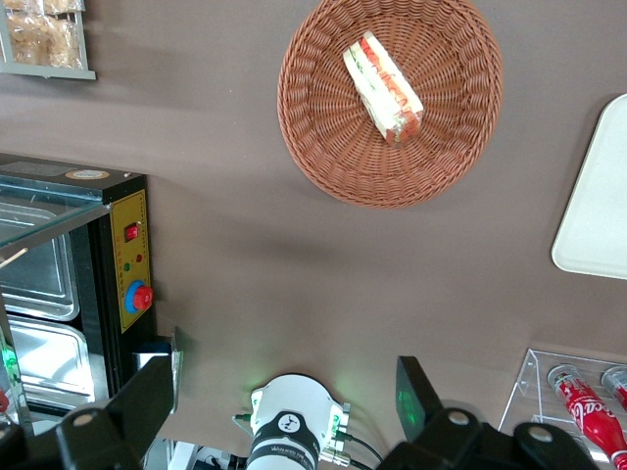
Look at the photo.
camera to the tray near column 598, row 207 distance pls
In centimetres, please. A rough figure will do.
Depth: 57 centimetres.
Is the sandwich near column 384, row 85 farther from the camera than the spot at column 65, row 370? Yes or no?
no
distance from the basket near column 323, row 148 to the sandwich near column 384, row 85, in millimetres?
Estimated: 144 millimetres.
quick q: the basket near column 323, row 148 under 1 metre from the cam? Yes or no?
yes
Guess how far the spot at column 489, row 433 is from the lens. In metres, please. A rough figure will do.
Roughly 0.10 metres.
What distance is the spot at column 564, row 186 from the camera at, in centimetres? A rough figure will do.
Approximately 56 centimetres.
